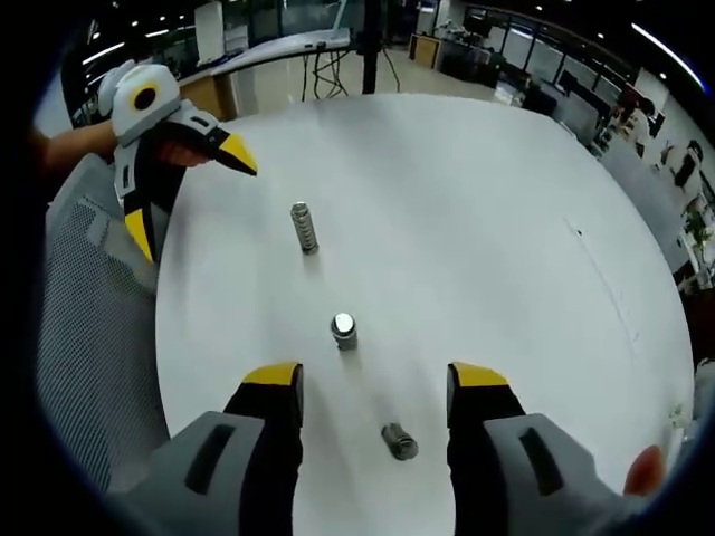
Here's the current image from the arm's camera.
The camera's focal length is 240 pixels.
Looking at this photo, what's the depth of the spot at x=363, y=402?
A. 34.1 cm
B. 7.1 cm
C. 15.6 cm
Answer: C
depth of the spot at x=242, y=355
A. 16.8 cm
B. 58.1 cm
C. 108.1 cm
D. 31.2 cm
Answer: A
Looking at this photo, what's the depth of the spot at x=288, y=149?
A. 31.9 cm
B. 58.1 cm
Answer: A
In the actual world, the spot at x=288, y=149 is how far from the spot at x=437, y=310?
A. 123.9 cm
B. 61.8 cm
C. 30.8 cm
D. 248.5 cm
Answer: C
